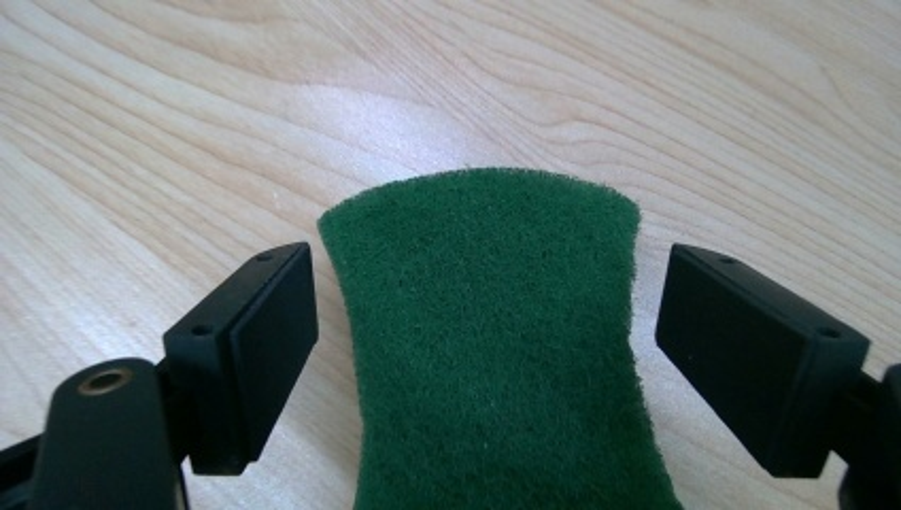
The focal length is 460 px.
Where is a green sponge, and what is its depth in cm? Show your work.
Position in the image: (479, 253)
Edge pixels: (355, 367), (626, 331)
Apparent span = sqrt((626 - 355)^2 + (367 - 331)^2) = 273 px
Actual span: about 6.0 cm
Distance from the camera = focal length * actual span / apparent span = 460 * 6.0 / 273 = 10.1 cm
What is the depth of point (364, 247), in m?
0.11
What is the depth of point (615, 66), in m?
0.15
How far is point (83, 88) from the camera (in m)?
0.14
